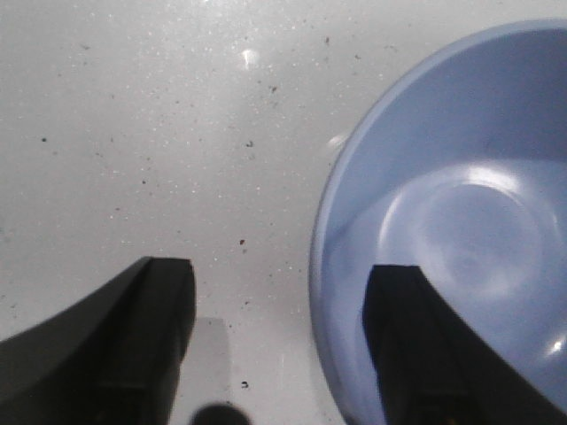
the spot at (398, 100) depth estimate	121 mm
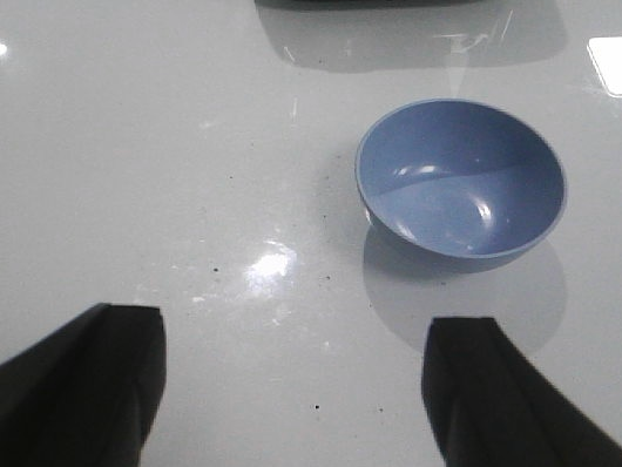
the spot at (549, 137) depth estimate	467 mm
